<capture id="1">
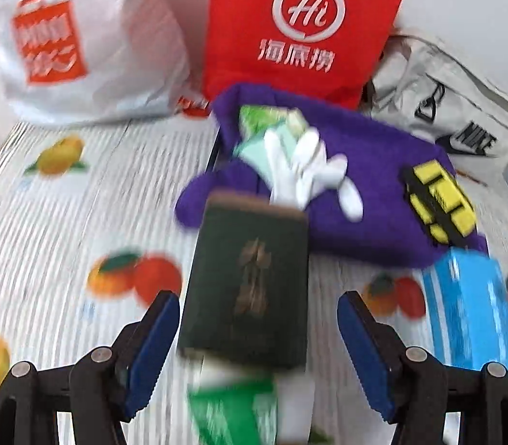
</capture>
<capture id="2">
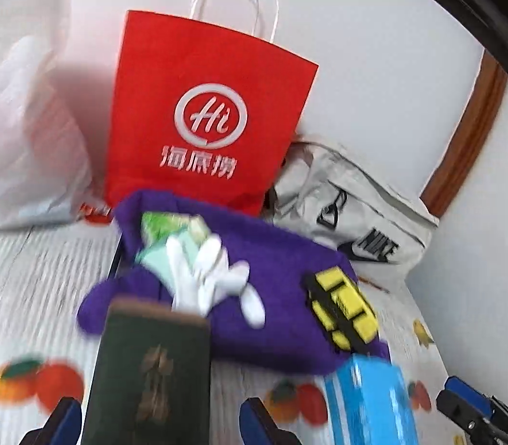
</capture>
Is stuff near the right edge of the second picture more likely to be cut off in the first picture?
yes
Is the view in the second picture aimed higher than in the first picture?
yes
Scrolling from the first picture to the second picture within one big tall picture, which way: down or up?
up
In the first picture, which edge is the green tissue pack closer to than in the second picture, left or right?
right
